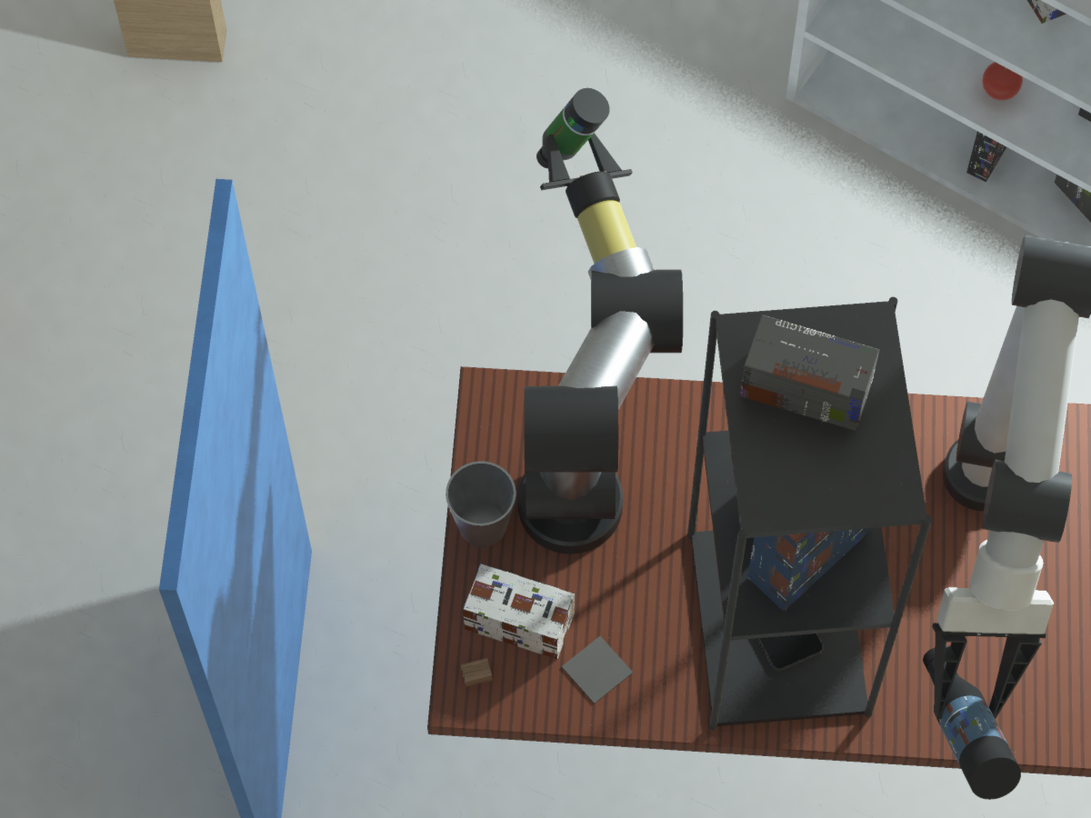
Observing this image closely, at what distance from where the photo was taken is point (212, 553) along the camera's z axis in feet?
10.988

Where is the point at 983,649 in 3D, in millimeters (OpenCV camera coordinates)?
(561, 308, 3546)

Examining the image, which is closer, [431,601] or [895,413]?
[895,413]

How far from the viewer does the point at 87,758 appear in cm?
424.3

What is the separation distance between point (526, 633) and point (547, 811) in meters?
0.779

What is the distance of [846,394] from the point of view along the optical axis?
2918 mm

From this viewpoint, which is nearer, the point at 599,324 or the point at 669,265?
the point at 599,324

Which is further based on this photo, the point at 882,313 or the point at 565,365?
the point at 565,365

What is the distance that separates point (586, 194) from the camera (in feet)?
11.488

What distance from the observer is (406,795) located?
421.5 cm

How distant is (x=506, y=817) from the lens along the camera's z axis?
4.199 m

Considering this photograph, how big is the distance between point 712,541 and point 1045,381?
696 mm

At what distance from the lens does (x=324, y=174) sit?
4.684m

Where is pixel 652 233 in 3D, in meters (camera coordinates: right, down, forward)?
(0.179, -0.295, 4.631)

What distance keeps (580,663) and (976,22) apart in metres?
1.352

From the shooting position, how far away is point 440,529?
14.446ft

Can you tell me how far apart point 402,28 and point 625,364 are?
157.0cm
